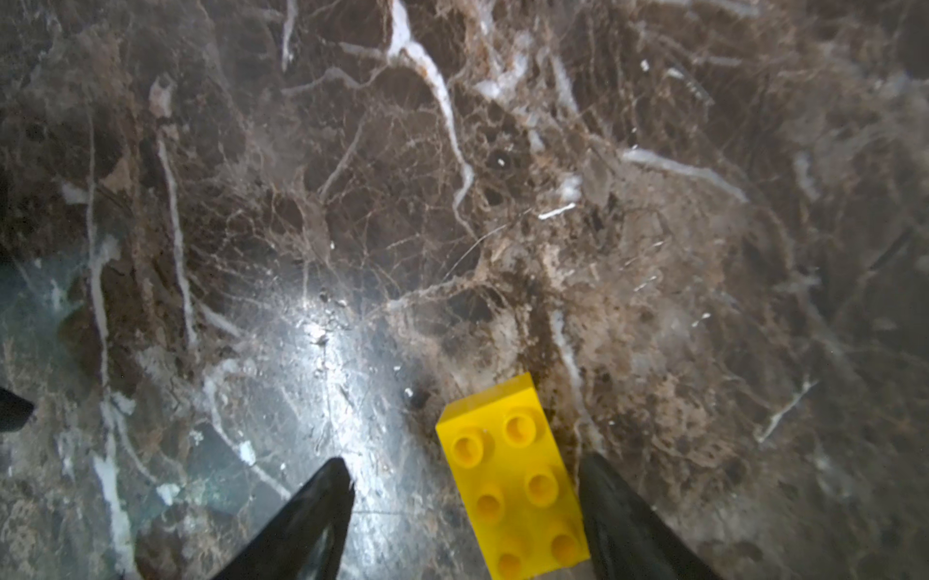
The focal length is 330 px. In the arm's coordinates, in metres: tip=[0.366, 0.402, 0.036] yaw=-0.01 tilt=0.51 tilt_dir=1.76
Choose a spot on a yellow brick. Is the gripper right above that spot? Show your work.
Yellow brick: at (513, 482)
Spot straight below the gripper: (465, 474)
Gap right in the picture ≈ 0.014 m
Gap up in the picture ≈ 0.000 m
Picture right, in the arm's axes = (cos(yaw), sin(yaw)) = (cos(-0.01), sin(-0.01)) = (1.000, -0.010)
Picture up, in the arm's axes = (-sin(yaw), cos(yaw)) = (0.010, 1.000)
Move = gap right * picture right + gap up * picture up = 0.014 * (1.000, -0.010) + 0.000 * (0.010, 1.000) = (0.014, 0.000) m
Goal = tip + move = (0.366, 0.402) + (0.014, 0.000) = (0.380, 0.402) m
Distance to move = sqrt(0.014^2 + 0.000^2) = 0.014 m
Lined up (within 0.02 m)? 0.014 < 0.02, so yes
